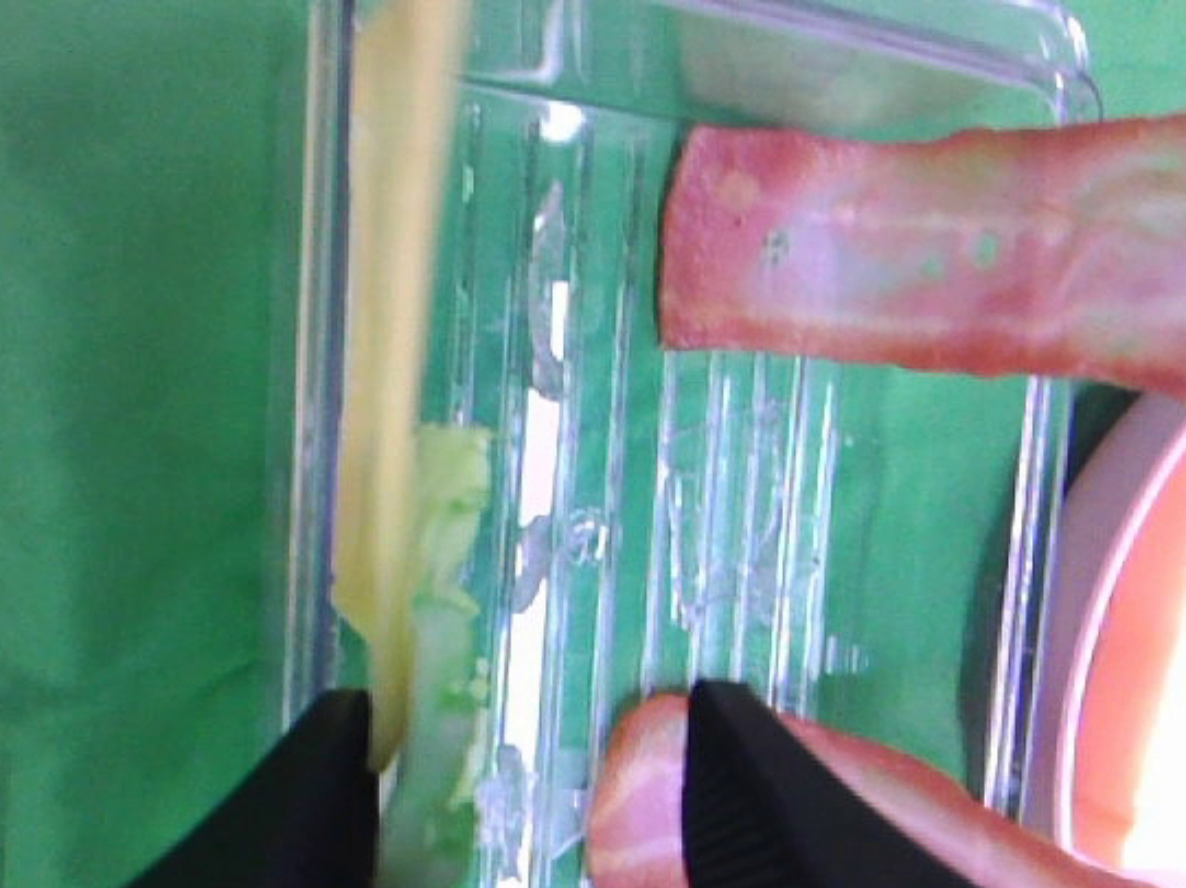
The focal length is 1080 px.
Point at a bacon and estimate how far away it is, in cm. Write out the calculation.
Pixel: (1038, 251)
Edges: (943, 139), (943, 369)
Span in pixels = 369 - 139 = 230 px
Physical span ≈ 4.3 cm
Distance from the camera = focal length * physical span / span in pixels = 1080 * 4.3 / 230 = 20.2 cm
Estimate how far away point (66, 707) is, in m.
0.170
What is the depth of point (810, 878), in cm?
7.9
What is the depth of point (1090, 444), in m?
0.261
